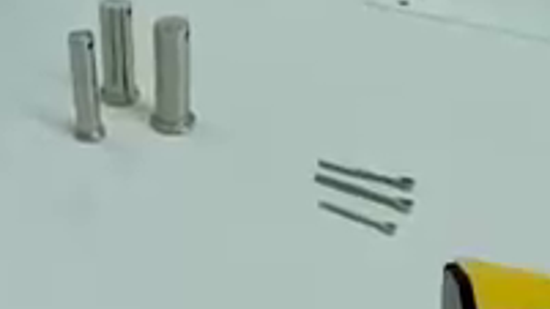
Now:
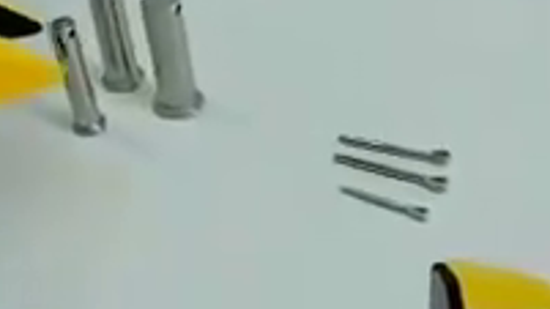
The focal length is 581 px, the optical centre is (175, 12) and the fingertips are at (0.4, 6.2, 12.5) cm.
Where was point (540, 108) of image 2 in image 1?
[495, 151]
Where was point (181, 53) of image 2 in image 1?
[183, 75]
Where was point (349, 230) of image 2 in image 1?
[329, 247]
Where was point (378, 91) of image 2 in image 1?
[353, 125]
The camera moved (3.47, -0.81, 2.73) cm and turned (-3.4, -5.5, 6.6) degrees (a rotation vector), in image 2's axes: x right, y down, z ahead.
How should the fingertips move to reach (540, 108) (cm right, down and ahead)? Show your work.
Same point in image 1: (495, 151)
Lens distortion: too large to triangulate
Depth by eye ≈ 25.0 cm
Right of the camera ≈ 18.5 cm
Down from the camera ≈ 4.8 cm
Offset = (right, down, depth) − fingertips = (18.5, 4.8, 25.0) − (0.4, 6.2, 12.5) = (18.1, -1.4, 12.5) cm
Would closing now pinch that exact spot? no
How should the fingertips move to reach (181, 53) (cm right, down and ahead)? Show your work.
Same point in image 1: (183, 75)
Lens distortion: small
Corrected for the turn = (183, 75) rotated by (3.4, 5.5, -6.6) degrees = (244, 36)
Disparity in x = 244 − 181 = 63 px
Pixels from centre = 244 − 175 = 69 px
Depth = (focal length × move right − pixels from centre × move ahead) ÷ disparity = (581 × 3.47 − 69 × 2.73) ÷ 63 = (2016.07 − 188.37) ÷ 63 = 1827.7 ÷ 63 = 29.0 cm
Right of the camera = (x − centre x) × depth ÷ focal length = (181 − 175) × 29.0 ÷ 581 = 0.3 cm
Down from the camera = (y − centre y) × depth ÷ focal length = (53 − 12) × 29.0 ÷ 581 = 2.0 cm
Offset = (right, down, depth) − fingertips = (0.3, 2.0, 29.0) − (0.4, 6.2, 12.5) = (-0.1, -4.2, 16.5) cm
Would closing now pinch that exact spot? no
